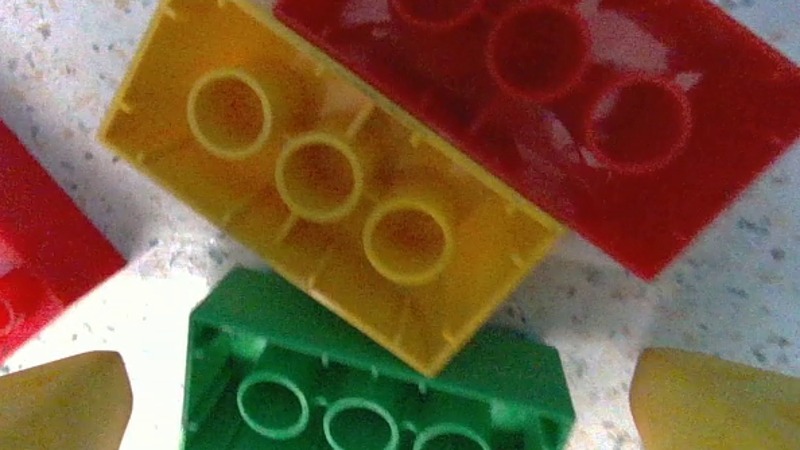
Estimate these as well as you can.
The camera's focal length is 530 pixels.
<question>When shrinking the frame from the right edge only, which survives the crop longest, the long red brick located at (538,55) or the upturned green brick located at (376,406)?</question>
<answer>the upturned green brick</answer>
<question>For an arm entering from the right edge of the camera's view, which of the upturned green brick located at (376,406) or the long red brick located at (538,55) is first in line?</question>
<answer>the long red brick</answer>
